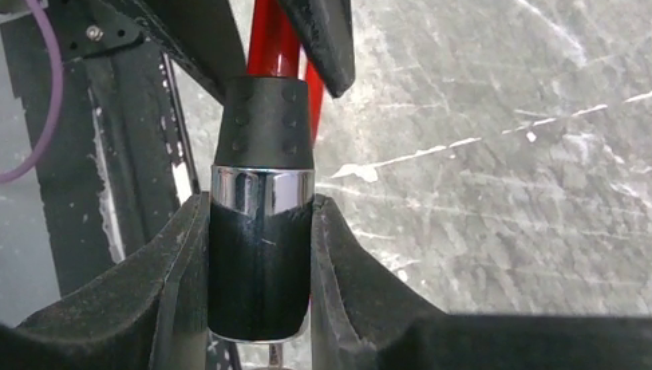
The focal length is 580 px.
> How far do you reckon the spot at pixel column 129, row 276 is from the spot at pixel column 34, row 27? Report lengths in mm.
439 millimetres
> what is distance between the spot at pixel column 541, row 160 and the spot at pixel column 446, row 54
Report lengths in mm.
It comes to 107 millimetres.
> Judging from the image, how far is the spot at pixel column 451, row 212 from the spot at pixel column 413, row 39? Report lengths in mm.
Roughly 136 millimetres in a straight line.
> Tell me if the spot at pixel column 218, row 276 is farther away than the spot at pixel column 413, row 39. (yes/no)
No.
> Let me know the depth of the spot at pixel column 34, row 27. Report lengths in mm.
450 millimetres.
